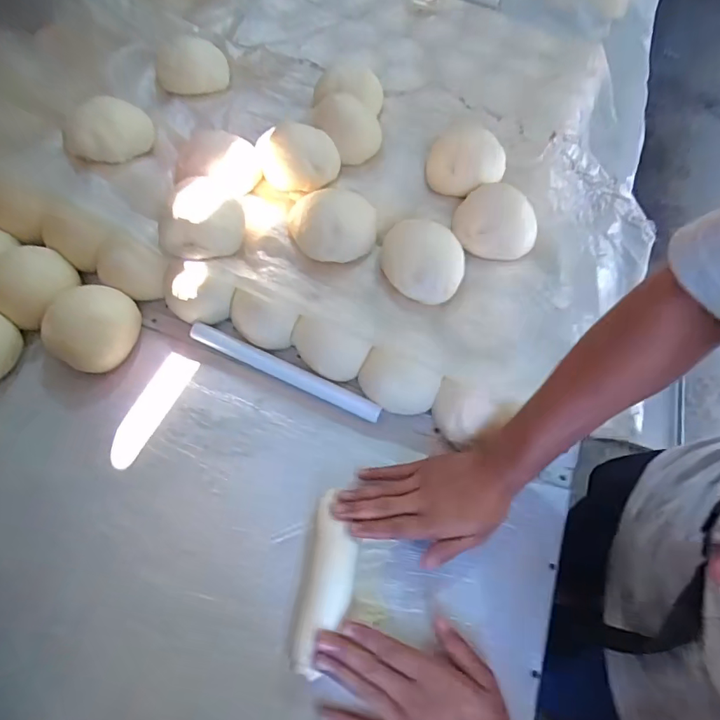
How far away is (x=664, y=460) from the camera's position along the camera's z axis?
0.53 metres

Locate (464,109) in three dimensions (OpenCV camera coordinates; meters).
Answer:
(0.155, -0.370, 0.686)

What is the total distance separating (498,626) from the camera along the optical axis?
44.9 centimetres

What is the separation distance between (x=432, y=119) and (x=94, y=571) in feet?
2.39

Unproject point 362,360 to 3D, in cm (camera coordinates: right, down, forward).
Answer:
(0.3, 0.0, 53.9)

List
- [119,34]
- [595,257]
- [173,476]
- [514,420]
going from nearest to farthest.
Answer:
[514,420] → [173,476] → [595,257] → [119,34]

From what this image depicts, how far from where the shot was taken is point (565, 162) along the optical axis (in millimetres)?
694

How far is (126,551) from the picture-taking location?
471 millimetres

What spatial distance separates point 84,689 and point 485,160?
0.75 meters

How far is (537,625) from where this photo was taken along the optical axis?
45.1cm

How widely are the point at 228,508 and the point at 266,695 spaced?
171 millimetres

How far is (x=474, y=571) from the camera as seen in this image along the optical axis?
1.550 ft

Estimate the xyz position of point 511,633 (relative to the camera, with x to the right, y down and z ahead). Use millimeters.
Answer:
(146, 263, 447)

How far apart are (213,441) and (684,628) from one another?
0.47 m

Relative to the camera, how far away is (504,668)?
43.0 centimetres

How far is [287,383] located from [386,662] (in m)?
0.30

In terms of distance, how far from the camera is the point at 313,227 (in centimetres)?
56.8

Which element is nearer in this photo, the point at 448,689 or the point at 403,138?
the point at 448,689

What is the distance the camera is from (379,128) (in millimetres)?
683

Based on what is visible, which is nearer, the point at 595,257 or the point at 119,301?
the point at 119,301

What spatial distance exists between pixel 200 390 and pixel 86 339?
144mm

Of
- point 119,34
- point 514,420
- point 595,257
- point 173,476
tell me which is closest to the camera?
point 514,420

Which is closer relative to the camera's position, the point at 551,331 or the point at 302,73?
the point at 551,331
